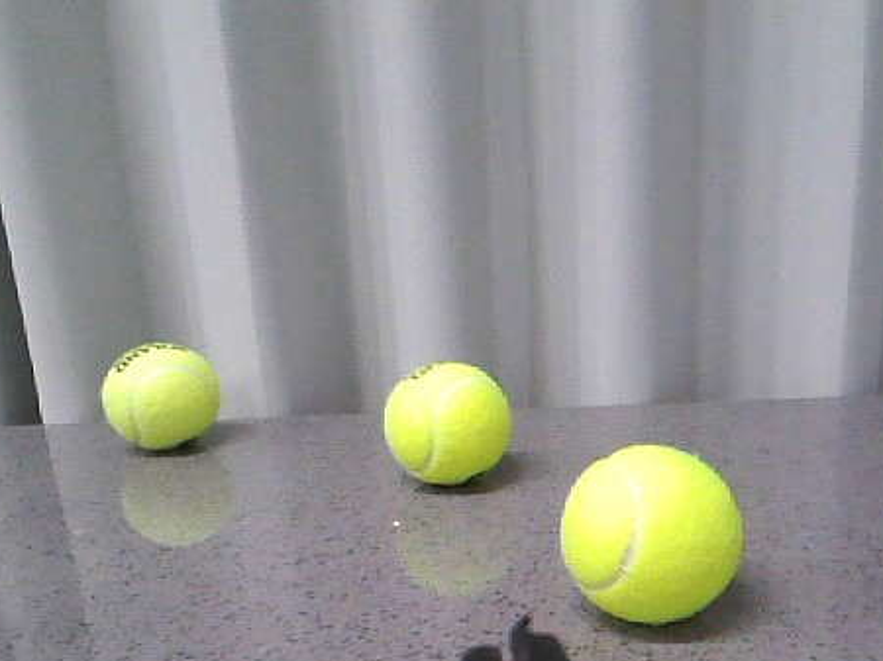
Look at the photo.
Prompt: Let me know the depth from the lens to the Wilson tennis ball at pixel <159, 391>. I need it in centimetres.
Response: 57.5 centimetres

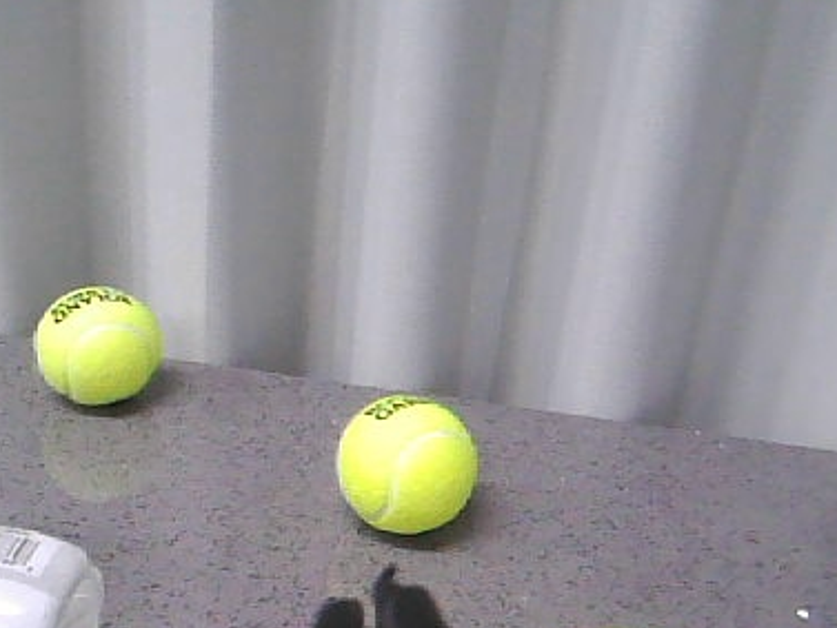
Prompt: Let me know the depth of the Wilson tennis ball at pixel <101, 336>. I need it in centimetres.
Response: 59.0 centimetres

